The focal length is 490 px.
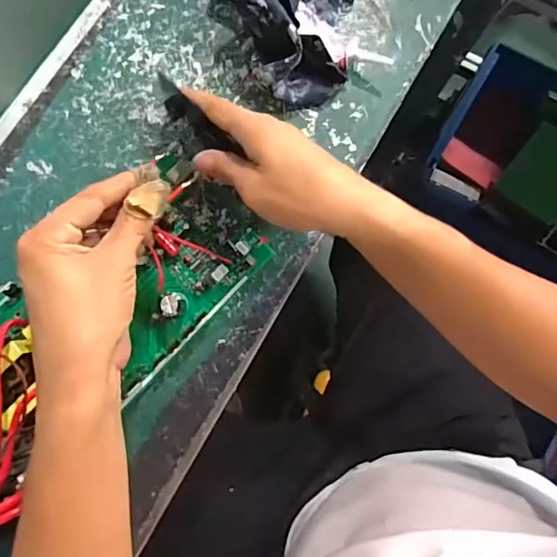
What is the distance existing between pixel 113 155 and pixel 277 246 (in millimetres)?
159

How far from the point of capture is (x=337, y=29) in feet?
1.343

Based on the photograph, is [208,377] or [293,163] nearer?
[293,163]

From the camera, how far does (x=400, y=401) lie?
54.6cm

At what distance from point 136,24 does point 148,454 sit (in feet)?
1.171

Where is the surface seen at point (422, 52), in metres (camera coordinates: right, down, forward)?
(0.129, -0.203, 0.410)

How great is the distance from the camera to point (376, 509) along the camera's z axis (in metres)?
0.438

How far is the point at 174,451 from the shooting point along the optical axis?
1.275ft

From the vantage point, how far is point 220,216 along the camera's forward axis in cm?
39.8

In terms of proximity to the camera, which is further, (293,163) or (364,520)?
(364,520)

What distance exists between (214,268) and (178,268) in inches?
1.15

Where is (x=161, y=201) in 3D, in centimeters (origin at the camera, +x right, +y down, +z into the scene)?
(-7.5, -5.0, 30.4)

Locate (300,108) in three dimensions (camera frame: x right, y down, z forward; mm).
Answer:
(19, -148, 403)

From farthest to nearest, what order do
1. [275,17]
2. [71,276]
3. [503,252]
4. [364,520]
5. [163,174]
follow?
[503,252]
[364,520]
[163,174]
[275,17]
[71,276]

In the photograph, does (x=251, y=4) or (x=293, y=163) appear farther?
(x=251, y=4)

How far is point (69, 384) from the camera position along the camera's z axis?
26.4cm

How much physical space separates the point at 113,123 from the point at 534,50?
3.786 feet

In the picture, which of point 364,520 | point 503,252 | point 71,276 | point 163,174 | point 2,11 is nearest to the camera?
point 71,276

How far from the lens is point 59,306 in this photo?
0.260m

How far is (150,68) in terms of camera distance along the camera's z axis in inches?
15.86

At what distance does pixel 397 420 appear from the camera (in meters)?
0.539

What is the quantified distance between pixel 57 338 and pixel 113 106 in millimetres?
227

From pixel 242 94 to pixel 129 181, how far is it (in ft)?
0.514
